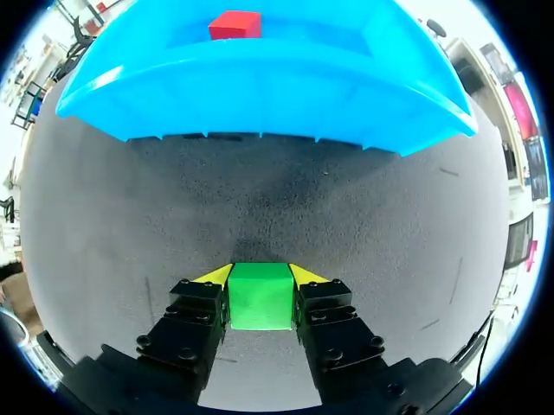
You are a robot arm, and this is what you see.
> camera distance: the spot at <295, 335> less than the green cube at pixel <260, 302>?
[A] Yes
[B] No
[B]
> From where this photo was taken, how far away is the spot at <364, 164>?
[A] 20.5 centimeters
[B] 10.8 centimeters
[B]
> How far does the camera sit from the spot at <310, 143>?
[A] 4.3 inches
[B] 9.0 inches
[A]
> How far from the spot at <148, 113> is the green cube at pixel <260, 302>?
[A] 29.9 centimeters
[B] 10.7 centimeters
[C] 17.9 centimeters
[B]
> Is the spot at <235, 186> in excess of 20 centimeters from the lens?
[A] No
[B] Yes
[A]
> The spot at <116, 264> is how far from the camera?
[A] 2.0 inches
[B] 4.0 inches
[B]
